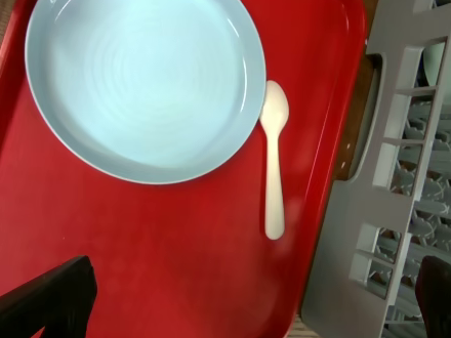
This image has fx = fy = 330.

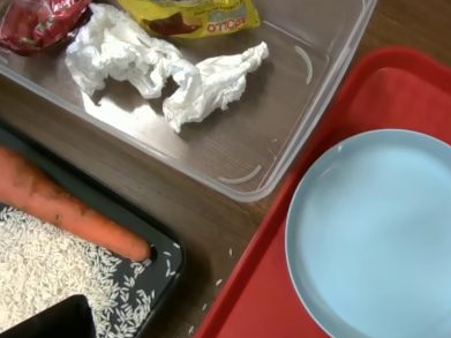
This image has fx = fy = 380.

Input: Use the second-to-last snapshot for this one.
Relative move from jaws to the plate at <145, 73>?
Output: Reaching the plate at <145, 73> means the fingers travel 94 millimetres to the left, 12 millimetres up and 208 millimetres forward.
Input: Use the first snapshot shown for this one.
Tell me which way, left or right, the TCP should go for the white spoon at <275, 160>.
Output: To center on the white spoon at <275, 160>, the arm must translate right.
